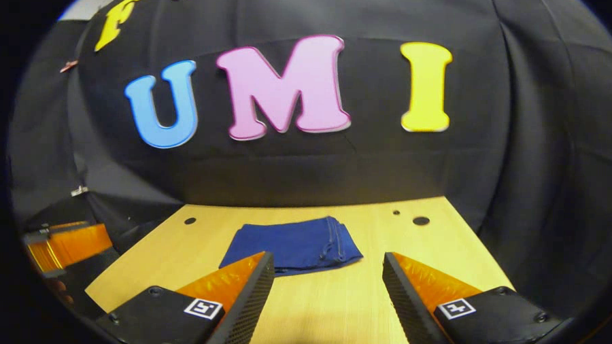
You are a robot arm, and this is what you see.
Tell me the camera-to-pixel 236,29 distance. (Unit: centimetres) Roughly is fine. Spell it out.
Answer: fifty centimetres
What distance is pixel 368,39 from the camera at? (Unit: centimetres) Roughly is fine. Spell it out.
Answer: forty-nine centimetres
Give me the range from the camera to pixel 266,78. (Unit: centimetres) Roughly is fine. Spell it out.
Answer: fifty-seven centimetres
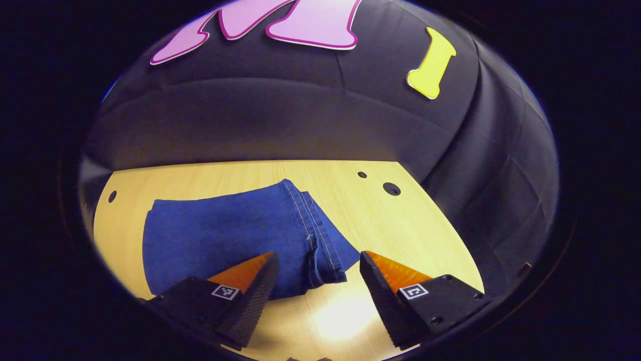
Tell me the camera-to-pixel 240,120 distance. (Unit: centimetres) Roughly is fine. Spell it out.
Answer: twenty-six centimetres
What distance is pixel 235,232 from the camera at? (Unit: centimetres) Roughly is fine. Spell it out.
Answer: twenty-three centimetres
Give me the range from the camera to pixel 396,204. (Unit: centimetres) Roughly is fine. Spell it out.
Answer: thirty-eight centimetres
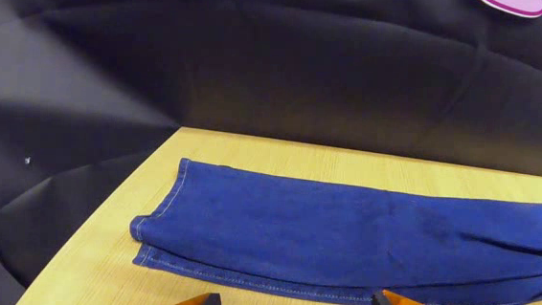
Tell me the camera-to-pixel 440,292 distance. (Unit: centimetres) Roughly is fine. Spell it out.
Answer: twenty-nine centimetres
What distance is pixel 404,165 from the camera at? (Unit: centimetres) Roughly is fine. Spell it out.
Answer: fifty centimetres
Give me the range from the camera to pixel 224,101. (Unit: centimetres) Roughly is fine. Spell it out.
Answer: fifty centimetres
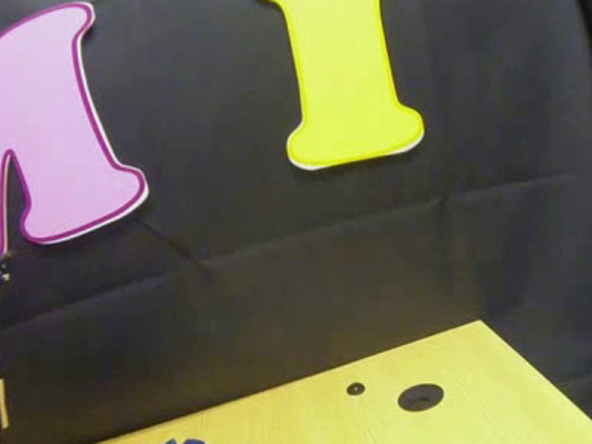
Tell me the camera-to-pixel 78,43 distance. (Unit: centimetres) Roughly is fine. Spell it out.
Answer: forty-nine centimetres
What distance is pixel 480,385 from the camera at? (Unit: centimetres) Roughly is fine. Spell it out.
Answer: forty-eight centimetres
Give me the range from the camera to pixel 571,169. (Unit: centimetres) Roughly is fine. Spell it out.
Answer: fifty-eight centimetres
